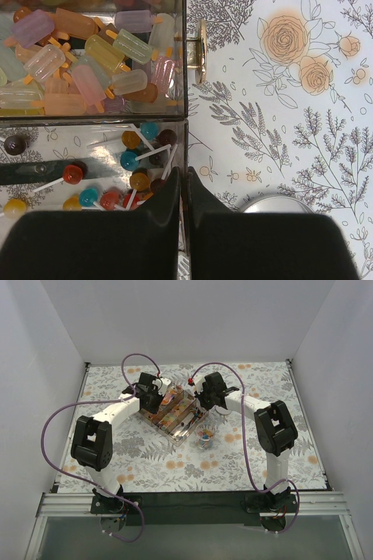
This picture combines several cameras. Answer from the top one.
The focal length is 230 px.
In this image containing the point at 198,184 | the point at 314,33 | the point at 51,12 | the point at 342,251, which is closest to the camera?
the point at 342,251

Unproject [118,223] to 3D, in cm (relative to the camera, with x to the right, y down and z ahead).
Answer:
(-1.0, 1.2, 3.3)

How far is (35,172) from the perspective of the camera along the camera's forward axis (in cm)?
18.0

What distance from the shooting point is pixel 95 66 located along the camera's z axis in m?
0.164

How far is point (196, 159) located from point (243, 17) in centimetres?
12.0

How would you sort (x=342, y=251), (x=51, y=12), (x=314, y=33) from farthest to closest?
(x=314, y=33)
(x=51, y=12)
(x=342, y=251)

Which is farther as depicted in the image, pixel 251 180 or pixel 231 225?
pixel 251 180

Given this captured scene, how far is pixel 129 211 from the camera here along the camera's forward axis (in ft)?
0.115

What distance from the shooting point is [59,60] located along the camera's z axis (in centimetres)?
15.9

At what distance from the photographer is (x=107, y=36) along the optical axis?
0.165 metres

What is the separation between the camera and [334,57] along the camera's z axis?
0.628ft

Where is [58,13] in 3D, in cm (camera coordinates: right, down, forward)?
(-8.9, -8.9, 15.6)

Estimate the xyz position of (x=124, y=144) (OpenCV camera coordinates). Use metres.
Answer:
(-0.050, 0.002, 0.183)

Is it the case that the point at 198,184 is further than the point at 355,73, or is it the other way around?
the point at 355,73

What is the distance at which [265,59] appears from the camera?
0.611 ft

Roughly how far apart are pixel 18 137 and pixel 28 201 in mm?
55

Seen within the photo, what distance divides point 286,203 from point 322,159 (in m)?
0.050

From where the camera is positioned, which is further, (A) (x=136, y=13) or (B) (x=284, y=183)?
(B) (x=284, y=183)

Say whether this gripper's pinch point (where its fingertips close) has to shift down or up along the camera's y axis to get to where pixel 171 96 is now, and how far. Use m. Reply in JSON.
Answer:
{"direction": "up", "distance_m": 0.054}

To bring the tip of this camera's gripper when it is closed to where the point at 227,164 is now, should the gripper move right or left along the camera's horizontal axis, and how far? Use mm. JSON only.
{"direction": "right", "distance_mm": 36}

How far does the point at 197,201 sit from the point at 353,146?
0.187 meters

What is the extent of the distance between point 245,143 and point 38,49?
0.559ft

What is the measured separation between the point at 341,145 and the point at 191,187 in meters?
0.169

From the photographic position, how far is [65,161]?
0.181 m

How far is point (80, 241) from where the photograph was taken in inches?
1.25

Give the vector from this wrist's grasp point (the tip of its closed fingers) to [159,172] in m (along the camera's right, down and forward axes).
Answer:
(-0.020, 0.005, 0.034)

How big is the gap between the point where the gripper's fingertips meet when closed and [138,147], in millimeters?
49
